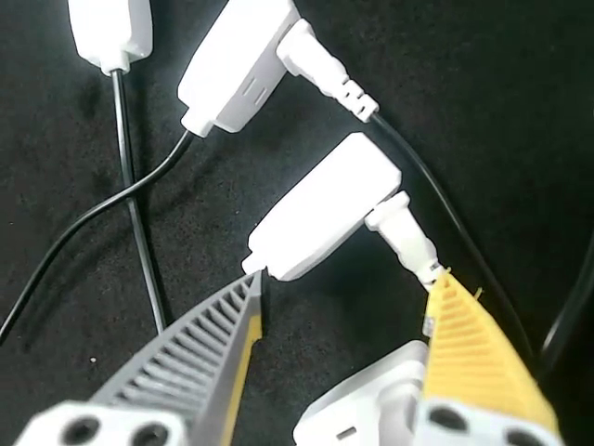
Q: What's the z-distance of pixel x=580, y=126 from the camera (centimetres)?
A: 13.1cm from the camera.
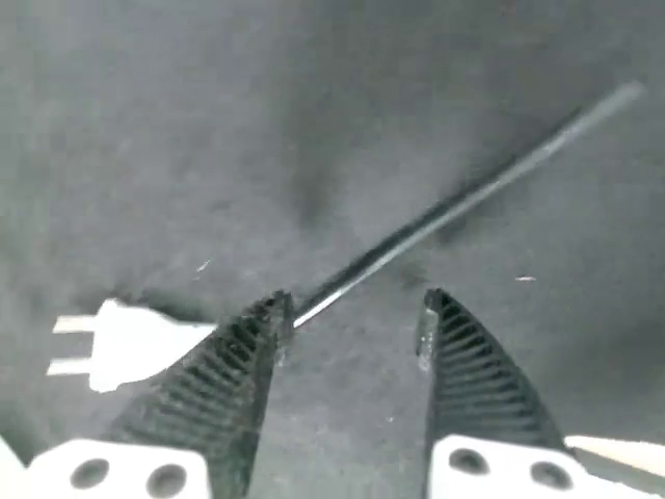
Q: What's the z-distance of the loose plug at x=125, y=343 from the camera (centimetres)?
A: 15.9cm from the camera.
